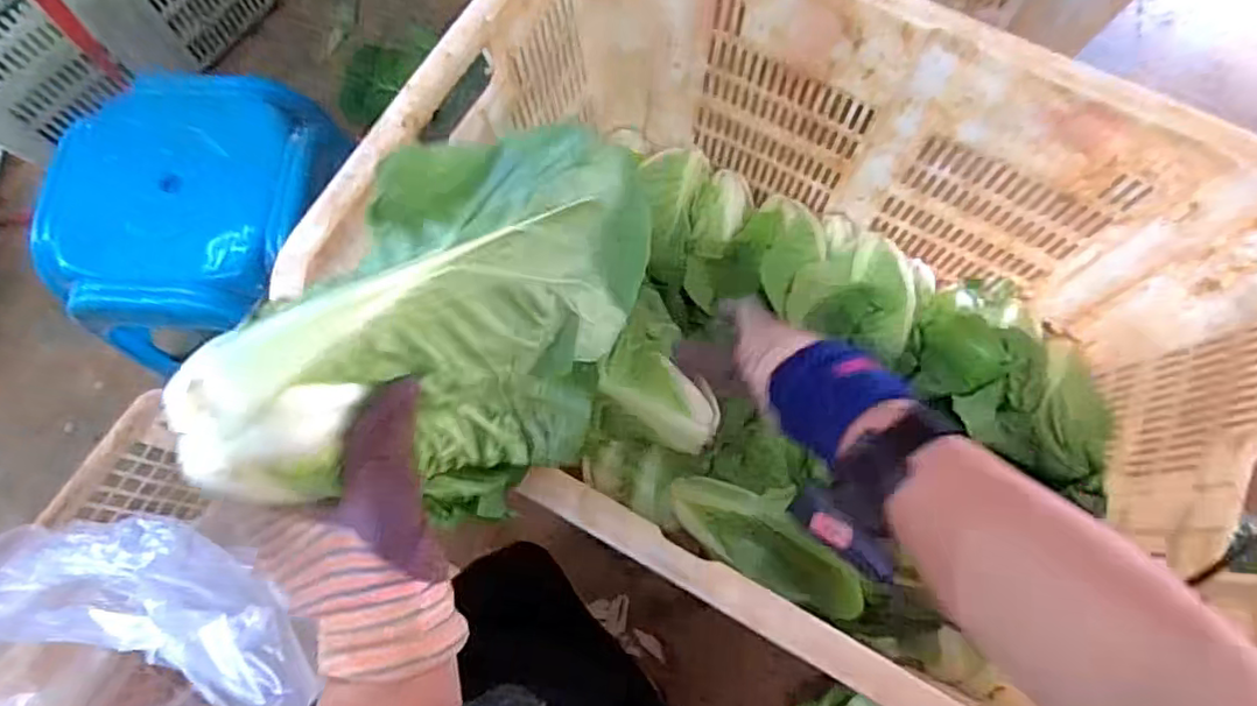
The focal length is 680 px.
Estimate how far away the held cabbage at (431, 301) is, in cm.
34.7
